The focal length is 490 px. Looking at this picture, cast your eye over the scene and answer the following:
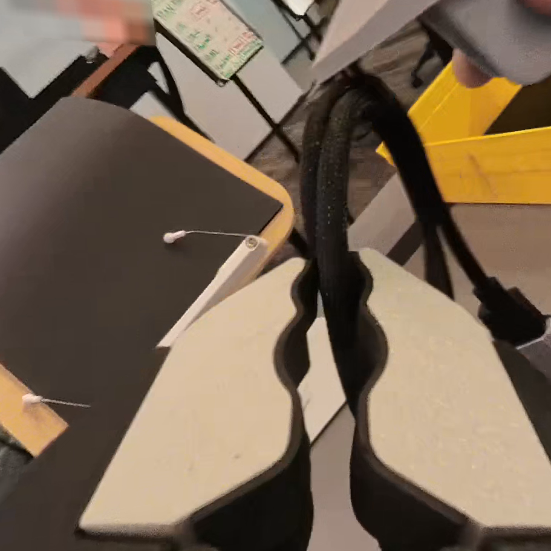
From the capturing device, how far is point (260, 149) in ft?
16.529

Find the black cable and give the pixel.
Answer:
[332,221]

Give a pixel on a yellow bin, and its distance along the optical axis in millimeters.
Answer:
(537, 158), 428 millimeters

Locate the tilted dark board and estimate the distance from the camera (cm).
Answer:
(78, 221), 55.1 cm

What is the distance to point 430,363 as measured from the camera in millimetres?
85

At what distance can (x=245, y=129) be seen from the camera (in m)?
4.893

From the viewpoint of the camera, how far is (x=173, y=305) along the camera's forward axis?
1.563 feet
